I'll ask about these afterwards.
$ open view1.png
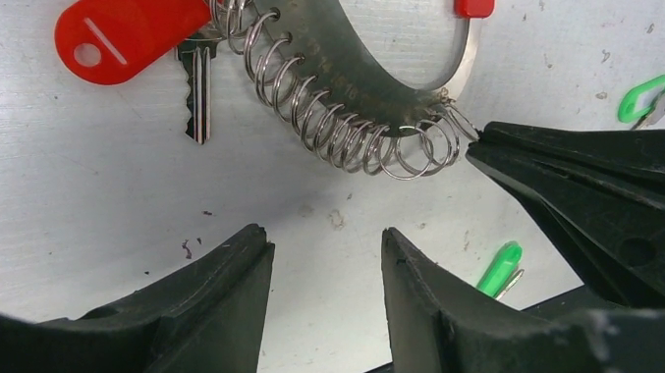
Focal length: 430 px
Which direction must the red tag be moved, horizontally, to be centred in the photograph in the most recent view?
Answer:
Right.
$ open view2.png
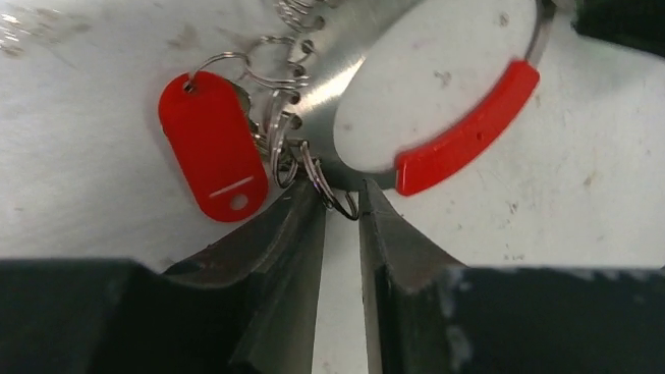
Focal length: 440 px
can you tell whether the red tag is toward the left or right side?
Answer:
Left.
